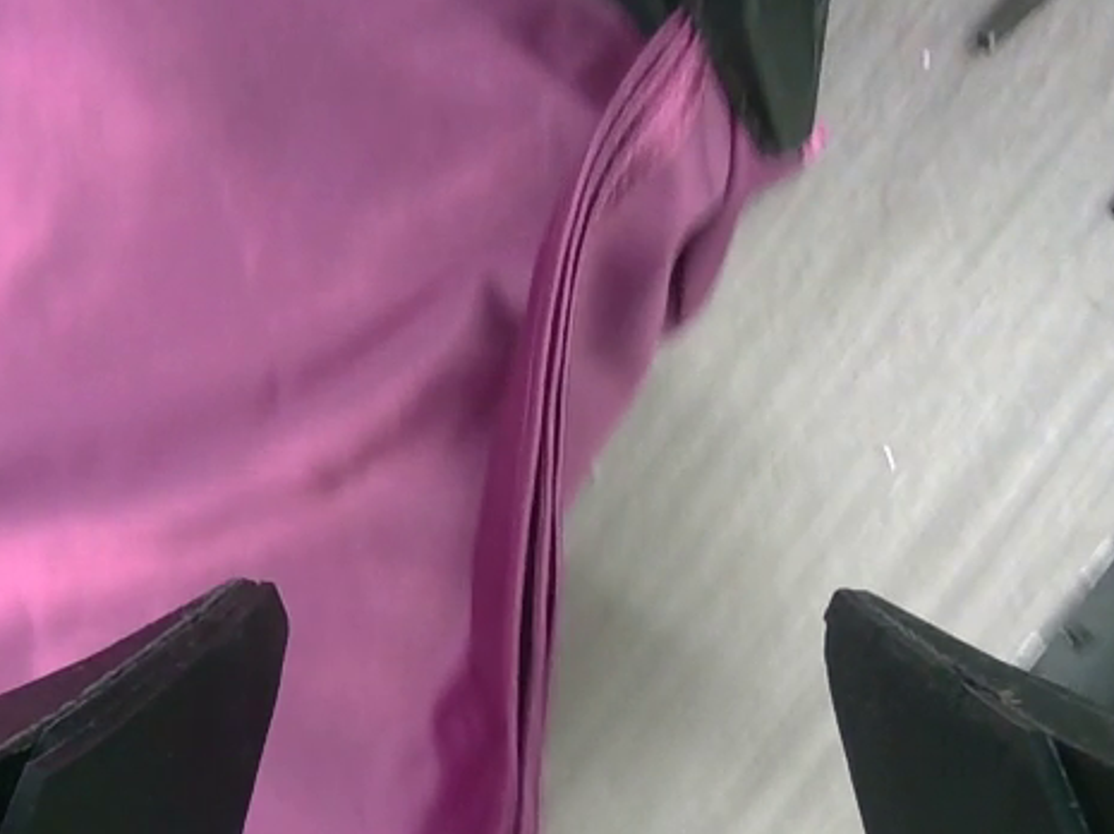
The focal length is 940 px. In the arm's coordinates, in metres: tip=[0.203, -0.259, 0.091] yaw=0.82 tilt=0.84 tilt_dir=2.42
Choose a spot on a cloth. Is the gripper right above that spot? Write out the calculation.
Cloth: at (269, 248)
Going straight down, the gripper lands at: (565, 557)
Gap right in the picture ≈ -0.069 m
Gap up in the picture ≈ 0.072 m
Picture right, in the arm's axes = (cos(yaw), sin(yaw)) = (cos(0.82), sin(0.82)) = (0.682, 0.731)
Picture up, in the arm's axes = (-sin(yaw), cos(yaw)) = (-0.731, 0.682)
Move = gap right × picture right + gap up × picture up = -0.069 × (0.682, 0.731) + 0.072 × (-0.731, 0.682) = (-0.100, -0.001) m
New position = tip + move = (0.203, -0.259) + (-0.100, -0.001) = (0.103, -0.260) m
Distance to move = √((-0.100)² + (-0.001)²) = 0.100 m
Lined up (within 0.02 m)? 0.100 ≥ 0.02, so no
